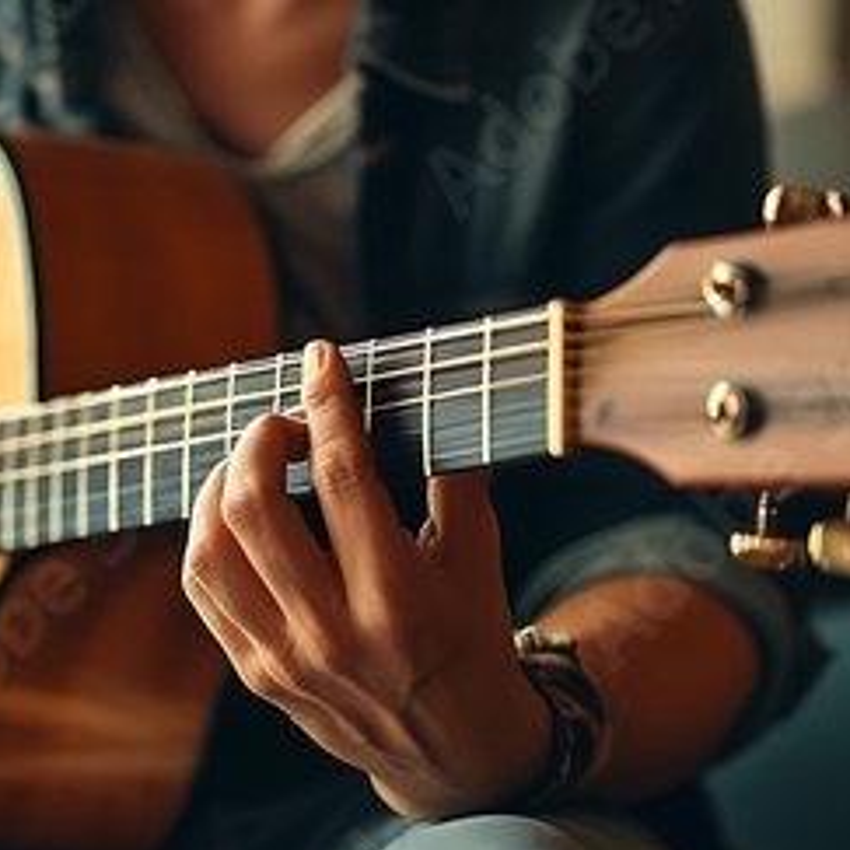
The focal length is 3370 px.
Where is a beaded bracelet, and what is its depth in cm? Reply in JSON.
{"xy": [564, 715], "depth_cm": 155.2}
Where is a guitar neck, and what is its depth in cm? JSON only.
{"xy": [201, 428], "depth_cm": 159.4}
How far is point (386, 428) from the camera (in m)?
1.491
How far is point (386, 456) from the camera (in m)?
1.489
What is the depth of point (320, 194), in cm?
181.7
